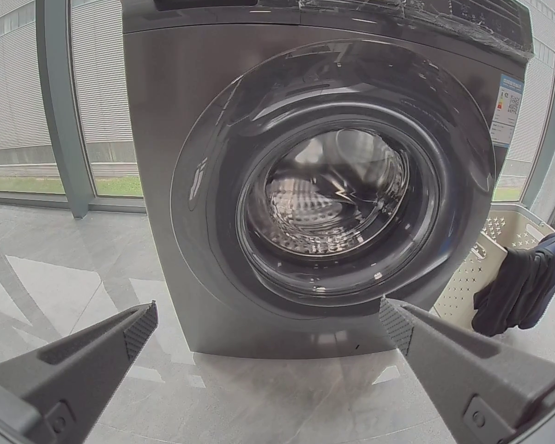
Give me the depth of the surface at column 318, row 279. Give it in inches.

17.7 in

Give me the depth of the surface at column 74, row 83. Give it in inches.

31.1 in

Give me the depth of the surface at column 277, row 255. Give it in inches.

17.6 in

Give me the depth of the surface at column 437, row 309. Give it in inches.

29.0 in

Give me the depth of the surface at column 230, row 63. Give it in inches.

9.0 in

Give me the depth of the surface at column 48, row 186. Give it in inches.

42.3 in

